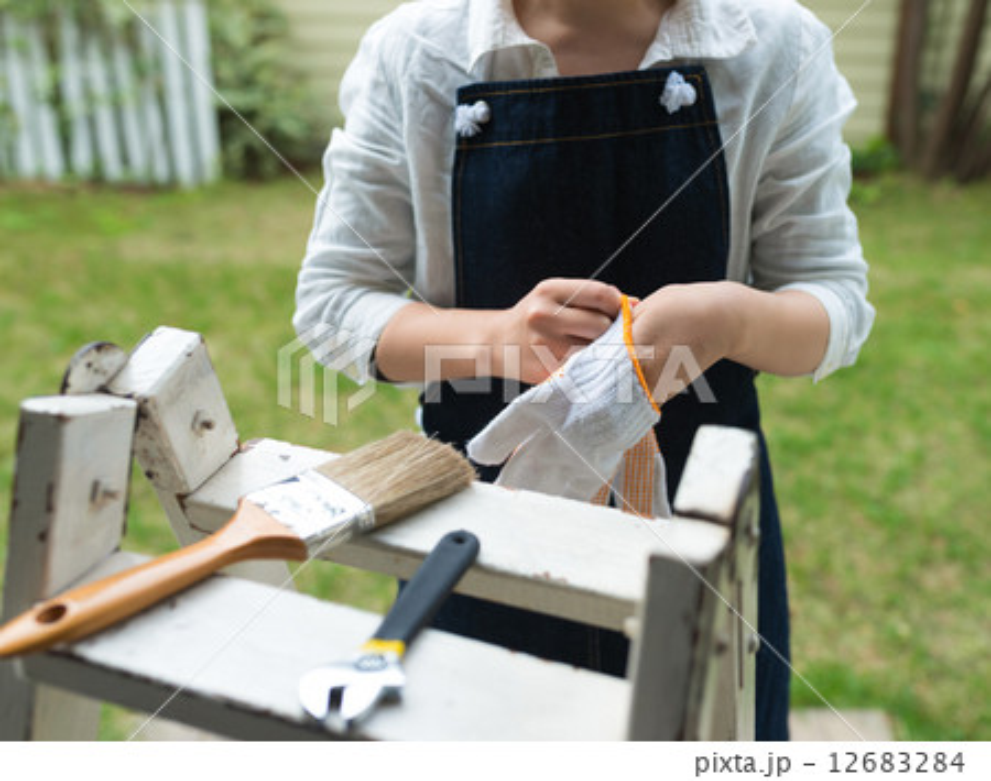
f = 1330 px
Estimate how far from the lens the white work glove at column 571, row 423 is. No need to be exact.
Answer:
938 mm.
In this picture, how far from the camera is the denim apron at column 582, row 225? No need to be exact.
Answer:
1072 mm.
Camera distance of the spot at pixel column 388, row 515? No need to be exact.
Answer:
It's 849 mm away.
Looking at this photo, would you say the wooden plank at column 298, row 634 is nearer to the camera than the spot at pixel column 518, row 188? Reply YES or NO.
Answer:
YES
